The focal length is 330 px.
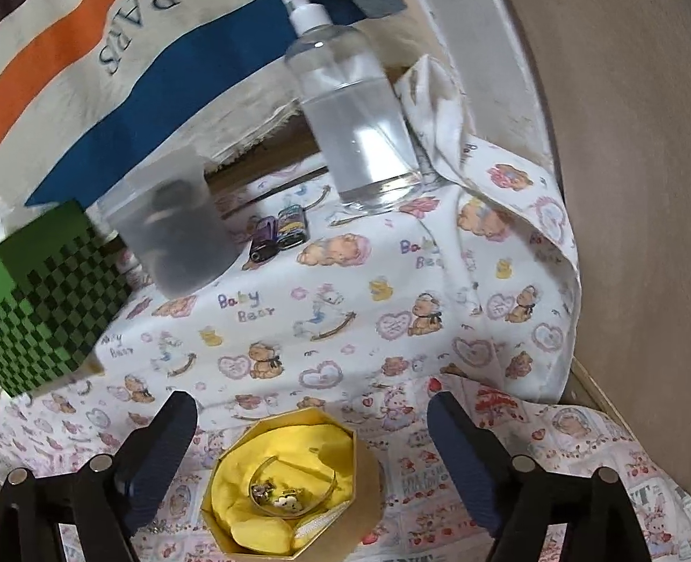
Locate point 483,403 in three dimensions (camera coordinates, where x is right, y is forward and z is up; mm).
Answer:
(113, 237, -95)

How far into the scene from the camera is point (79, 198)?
0.259 meters

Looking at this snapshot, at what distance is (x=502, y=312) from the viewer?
0.260m

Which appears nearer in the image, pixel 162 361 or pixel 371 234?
pixel 371 234

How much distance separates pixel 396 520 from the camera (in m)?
0.172

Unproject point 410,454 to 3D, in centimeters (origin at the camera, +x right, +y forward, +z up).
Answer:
(5.1, 21.8, -12.7)

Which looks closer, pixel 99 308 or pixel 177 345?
pixel 177 345

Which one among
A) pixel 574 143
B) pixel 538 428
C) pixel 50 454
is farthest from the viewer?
pixel 50 454

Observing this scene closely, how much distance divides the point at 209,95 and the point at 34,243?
8.00 inches

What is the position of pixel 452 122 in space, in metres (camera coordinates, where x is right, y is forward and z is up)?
(0.078, 0.208, 0.113)

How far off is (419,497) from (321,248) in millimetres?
184

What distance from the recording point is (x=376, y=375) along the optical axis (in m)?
0.270

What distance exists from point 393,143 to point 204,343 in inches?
8.43

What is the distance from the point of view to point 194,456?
0.266 metres

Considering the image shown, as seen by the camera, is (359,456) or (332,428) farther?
(332,428)

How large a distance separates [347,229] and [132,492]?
0.199 m

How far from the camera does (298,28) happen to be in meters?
0.194

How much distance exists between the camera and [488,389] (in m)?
0.242

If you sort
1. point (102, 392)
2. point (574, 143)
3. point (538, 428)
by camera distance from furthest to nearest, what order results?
1. point (102, 392)
2. point (538, 428)
3. point (574, 143)

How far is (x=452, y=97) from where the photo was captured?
0.205 m

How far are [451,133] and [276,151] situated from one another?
8.00 inches

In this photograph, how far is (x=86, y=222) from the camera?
271mm

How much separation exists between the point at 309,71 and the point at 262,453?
29.4 centimetres
